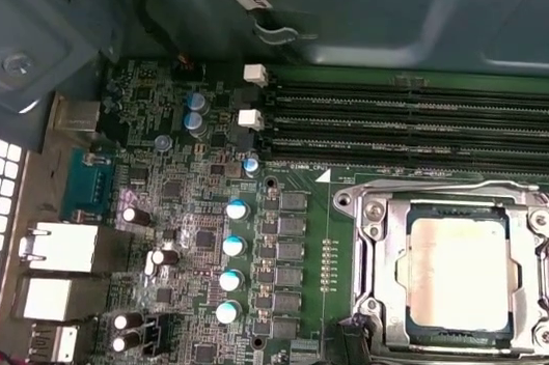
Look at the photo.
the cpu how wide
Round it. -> ~4 centimetres
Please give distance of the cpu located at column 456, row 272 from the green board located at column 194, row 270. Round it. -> ~11 centimetres
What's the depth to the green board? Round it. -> ~17 centimetres
